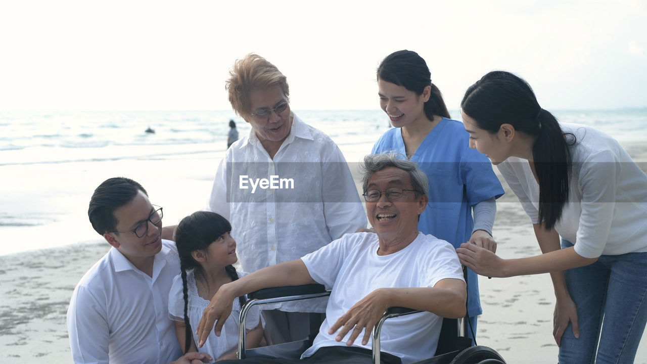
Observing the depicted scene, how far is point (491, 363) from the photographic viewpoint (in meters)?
1.91

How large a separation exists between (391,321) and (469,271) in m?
0.46

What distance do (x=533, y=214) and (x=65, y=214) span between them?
6.58m

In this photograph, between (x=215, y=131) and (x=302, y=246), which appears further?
(x=215, y=131)

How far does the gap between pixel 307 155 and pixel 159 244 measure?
26.6 inches

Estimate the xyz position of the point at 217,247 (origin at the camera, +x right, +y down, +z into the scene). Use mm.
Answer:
(-406, 252, 2289)

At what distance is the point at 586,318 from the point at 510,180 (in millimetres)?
558

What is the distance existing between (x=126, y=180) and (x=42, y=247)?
4.13 m

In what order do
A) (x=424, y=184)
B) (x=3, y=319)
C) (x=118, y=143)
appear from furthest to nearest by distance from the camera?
(x=118, y=143) > (x=3, y=319) > (x=424, y=184)

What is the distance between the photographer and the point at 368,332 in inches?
70.0

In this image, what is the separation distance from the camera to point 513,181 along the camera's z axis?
2.17 metres

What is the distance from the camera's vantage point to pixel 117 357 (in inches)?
86.4

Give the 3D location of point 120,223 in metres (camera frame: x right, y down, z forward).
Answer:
(-0.72, 0.15, 2.12)

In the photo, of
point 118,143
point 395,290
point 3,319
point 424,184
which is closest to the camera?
point 395,290

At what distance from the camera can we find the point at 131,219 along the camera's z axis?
2.13 metres

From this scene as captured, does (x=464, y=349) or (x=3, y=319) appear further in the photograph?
(x=3, y=319)

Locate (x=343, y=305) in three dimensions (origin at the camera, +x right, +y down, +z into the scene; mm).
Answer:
(73, 452, 2195)

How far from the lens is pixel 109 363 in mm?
2189

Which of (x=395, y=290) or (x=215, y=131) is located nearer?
(x=395, y=290)

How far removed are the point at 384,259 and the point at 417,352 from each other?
35 cm

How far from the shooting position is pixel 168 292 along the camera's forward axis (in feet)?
7.46

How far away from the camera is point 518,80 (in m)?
1.87

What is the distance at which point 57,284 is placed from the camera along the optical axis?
15.2ft
